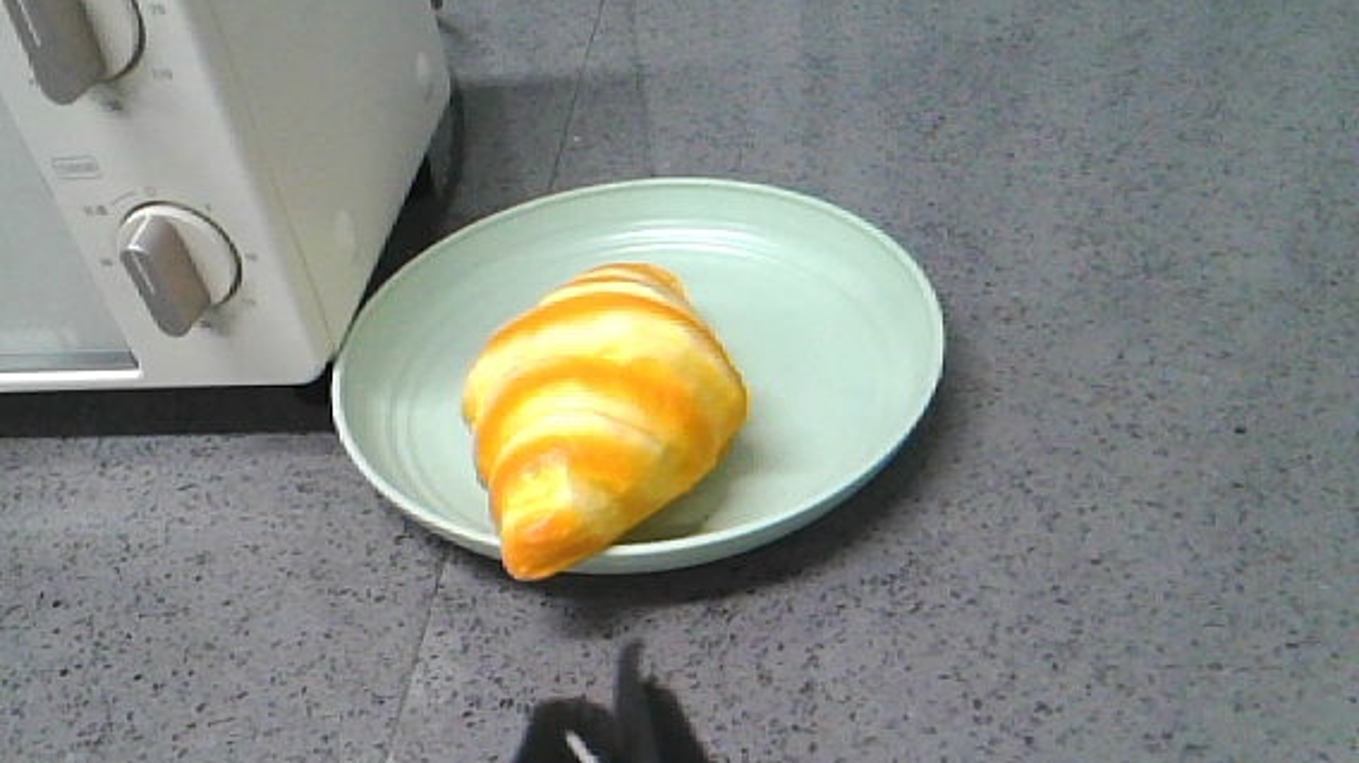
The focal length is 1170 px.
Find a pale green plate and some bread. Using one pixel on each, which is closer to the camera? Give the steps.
Pale green plate: at (819, 307), depth: about 41.0 cm
Bread: at (606, 398), depth: about 31.3 cm
Comparison: 31.3 < 41.0
Closer to the camera: bread
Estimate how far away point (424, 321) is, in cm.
42.4
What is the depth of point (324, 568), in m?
0.362
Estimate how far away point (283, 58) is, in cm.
35.3
